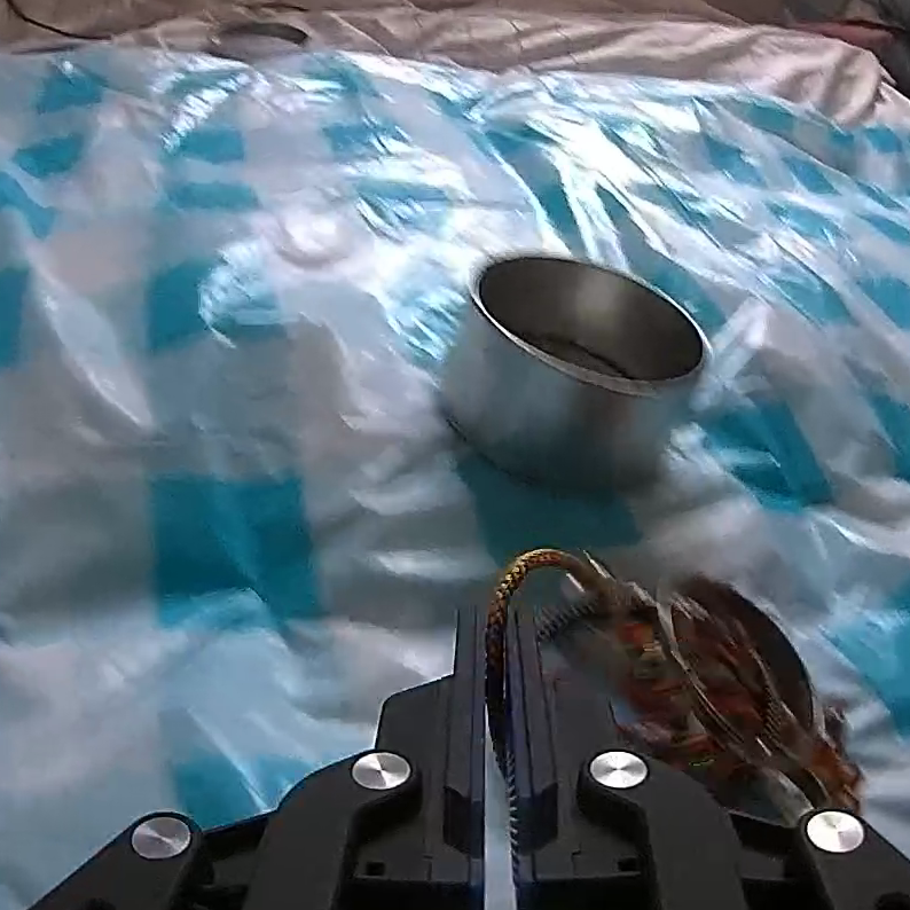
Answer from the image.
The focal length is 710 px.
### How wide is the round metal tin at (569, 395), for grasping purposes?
Roughly 88mm

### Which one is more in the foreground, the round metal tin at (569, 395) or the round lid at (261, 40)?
The round metal tin

